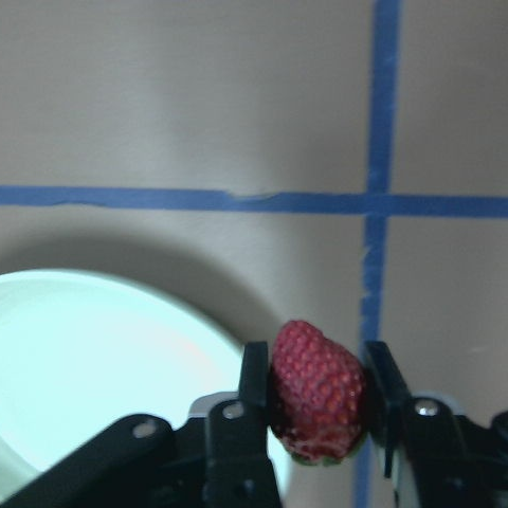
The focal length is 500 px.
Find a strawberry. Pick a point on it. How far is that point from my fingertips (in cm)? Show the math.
Where the fingertips would meet: at (316, 372), depth: about 15.9 cm
Strawberry: at (316, 378), depth: about 12.8 cm
Forward = object depth - fingertip depth = 12.8 - 15.9 = -3.1 cm
Right of the fingertips: about -0.2 cm
Down from the fingertips: about -0.6 cm
Total distance = sqrt(forward^2 + right^2 + down^2) = sqrt((-3.1)^2 + (-0.2)^2 + (-0.6)^2) = 3.2 cm
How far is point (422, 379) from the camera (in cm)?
24.5
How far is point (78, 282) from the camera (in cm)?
21.2
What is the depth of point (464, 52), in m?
0.177
